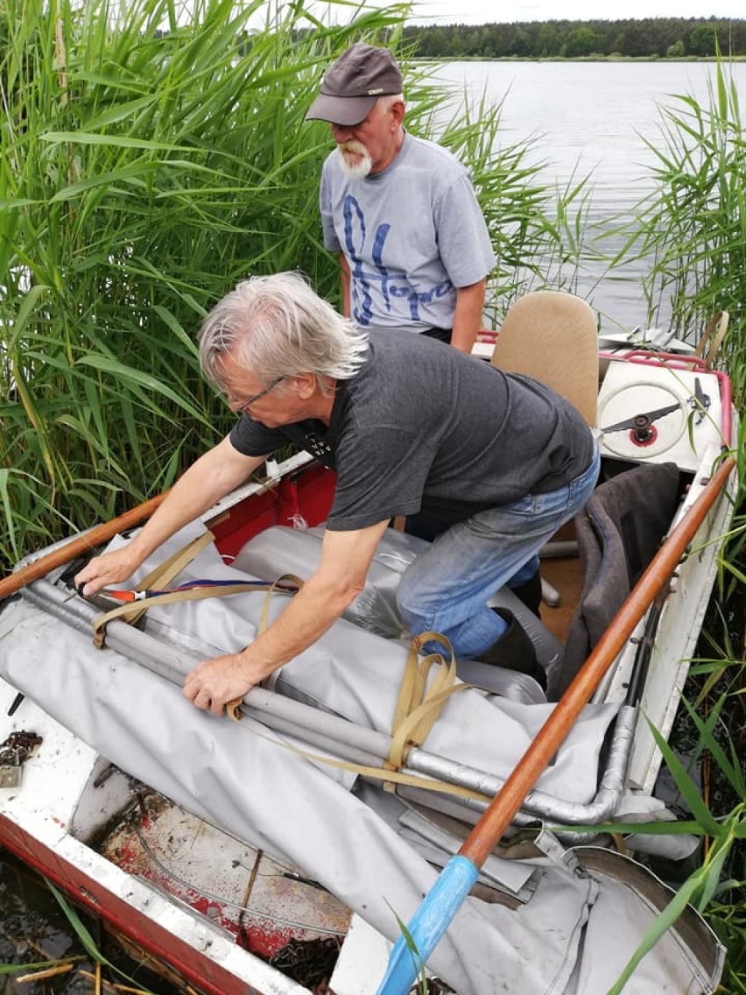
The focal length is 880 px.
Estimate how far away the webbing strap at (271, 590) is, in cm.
205.1
